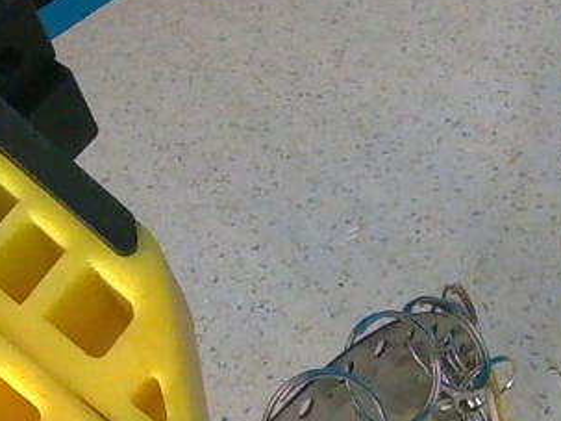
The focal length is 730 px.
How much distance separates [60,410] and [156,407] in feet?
0.046

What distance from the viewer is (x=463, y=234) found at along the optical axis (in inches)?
13.81

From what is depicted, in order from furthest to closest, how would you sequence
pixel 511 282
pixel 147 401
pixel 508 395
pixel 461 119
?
pixel 461 119 > pixel 511 282 > pixel 508 395 > pixel 147 401

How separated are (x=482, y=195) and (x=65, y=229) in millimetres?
288

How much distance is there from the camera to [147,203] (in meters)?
0.428

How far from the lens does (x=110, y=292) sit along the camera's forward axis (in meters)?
0.108

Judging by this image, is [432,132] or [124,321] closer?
[124,321]

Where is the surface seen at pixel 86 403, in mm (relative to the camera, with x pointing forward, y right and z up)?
(100, -28, -27)

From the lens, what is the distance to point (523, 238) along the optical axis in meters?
0.340

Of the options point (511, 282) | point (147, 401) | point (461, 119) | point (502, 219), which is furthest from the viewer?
point (461, 119)

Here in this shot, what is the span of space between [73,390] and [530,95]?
34.8 cm

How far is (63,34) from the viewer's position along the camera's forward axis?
0.584m

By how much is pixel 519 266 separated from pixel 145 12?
0.362 meters

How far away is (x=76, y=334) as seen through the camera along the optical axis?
0.106 metres

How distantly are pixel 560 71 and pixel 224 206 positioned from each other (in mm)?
192

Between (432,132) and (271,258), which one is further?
(432,132)

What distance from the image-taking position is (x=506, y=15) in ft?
1.448

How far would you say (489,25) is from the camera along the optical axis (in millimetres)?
441

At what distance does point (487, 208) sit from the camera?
1.169 feet

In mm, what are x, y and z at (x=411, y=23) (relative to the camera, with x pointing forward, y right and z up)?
(462, 80, 113)

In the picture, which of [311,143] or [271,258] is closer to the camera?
[271,258]

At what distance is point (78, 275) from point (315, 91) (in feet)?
1.173

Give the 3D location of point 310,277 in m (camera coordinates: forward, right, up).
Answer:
(0.360, 0.014, -0.033)
